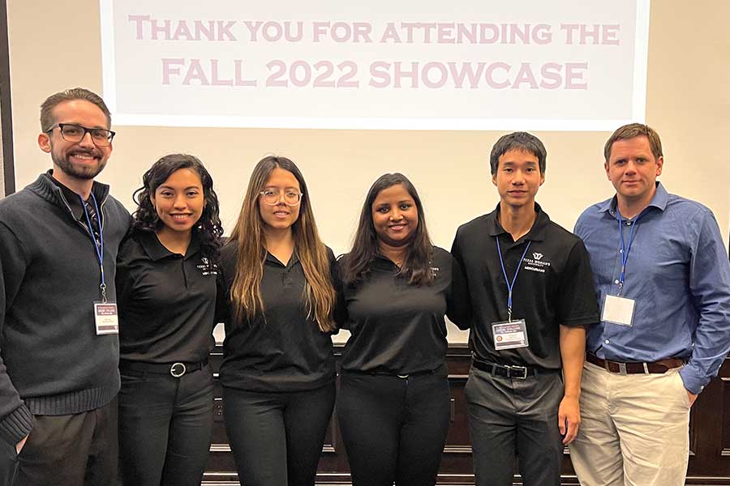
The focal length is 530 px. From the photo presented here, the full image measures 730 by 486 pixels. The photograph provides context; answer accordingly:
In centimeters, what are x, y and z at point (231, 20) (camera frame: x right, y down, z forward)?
(-67, -112, 266)

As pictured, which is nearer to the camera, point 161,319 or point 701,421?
point 161,319

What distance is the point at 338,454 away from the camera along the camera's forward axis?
9.50 ft

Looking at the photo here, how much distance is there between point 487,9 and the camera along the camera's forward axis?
2686 mm

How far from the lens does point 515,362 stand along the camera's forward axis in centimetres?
186

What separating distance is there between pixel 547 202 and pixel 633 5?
1.07 m

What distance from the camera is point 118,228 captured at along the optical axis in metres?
1.76

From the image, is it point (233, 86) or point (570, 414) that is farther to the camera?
point (233, 86)

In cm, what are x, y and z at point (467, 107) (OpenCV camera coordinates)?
(53, -70, 276)

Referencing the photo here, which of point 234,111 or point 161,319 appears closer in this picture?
point 161,319

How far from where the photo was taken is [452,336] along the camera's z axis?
2.91 metres

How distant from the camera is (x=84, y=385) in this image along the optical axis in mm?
1546

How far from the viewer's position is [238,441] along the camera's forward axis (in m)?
1.82

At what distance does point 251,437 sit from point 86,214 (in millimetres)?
895

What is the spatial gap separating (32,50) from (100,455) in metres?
2.19

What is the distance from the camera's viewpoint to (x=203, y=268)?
181 cm

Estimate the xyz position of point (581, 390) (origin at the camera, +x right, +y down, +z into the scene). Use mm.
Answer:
(806, 547, 1974)

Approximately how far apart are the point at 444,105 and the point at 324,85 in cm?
63

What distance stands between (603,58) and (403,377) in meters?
1.97

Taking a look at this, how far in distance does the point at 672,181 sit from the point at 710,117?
374mm

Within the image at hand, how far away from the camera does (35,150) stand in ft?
9.21
